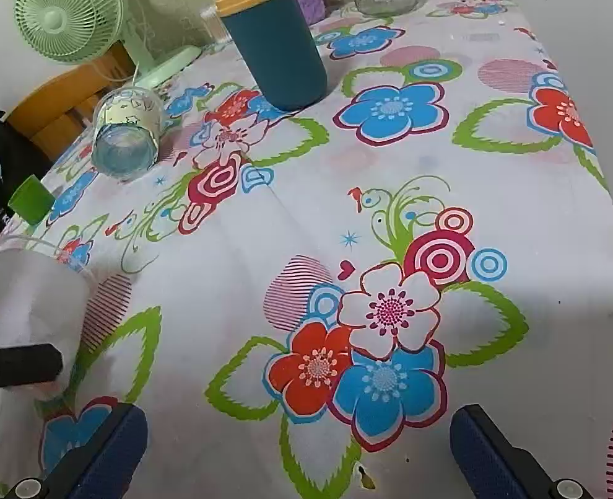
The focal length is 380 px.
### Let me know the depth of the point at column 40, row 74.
around 77.6 cm

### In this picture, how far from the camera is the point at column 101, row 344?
around 19.6 cm

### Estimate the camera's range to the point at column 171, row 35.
around 65.6 cm

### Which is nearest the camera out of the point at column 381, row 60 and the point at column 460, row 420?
the point at column 460, row 420

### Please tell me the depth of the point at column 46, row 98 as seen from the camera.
around 80.1 cm

